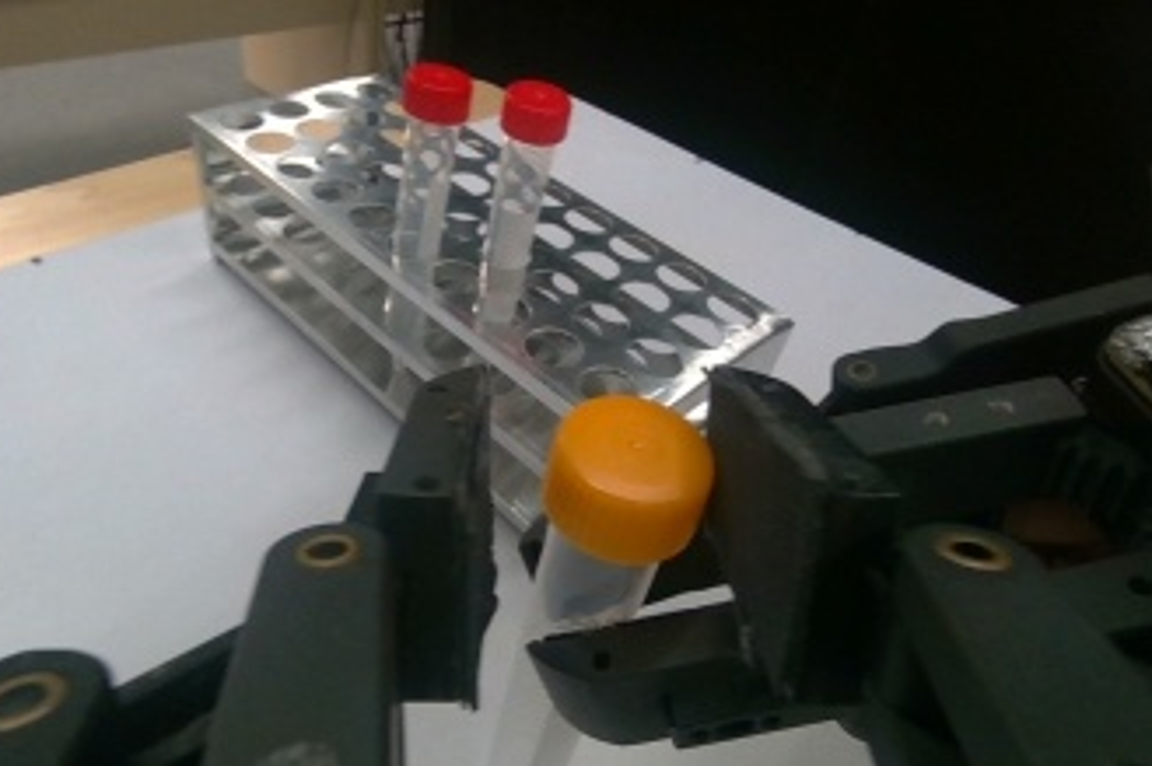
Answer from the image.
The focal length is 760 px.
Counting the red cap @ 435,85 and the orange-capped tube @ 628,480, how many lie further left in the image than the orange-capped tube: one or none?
One.

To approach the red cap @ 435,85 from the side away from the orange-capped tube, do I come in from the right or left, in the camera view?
Left.

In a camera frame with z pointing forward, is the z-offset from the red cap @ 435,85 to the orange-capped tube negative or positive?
Negative.

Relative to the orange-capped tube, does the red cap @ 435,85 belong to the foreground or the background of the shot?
The background.

